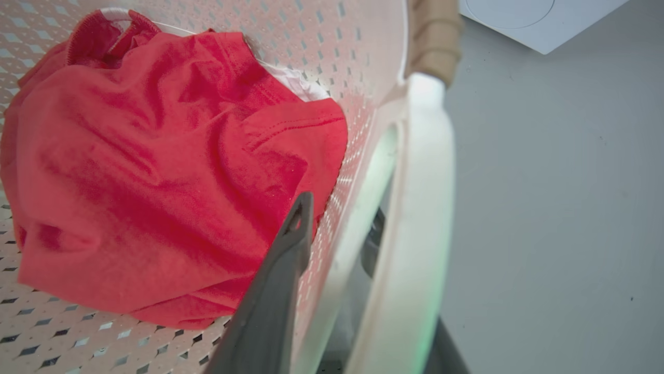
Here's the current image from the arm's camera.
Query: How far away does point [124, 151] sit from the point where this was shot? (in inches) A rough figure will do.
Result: 8 inches
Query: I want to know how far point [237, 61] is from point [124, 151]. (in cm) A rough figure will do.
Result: 12 centimetres
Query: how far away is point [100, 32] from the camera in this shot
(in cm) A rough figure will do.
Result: 25 centimetres
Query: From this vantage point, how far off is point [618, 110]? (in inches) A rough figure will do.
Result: 17 inches
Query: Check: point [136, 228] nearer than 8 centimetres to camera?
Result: No
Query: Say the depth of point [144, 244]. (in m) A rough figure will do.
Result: 0.18 metres
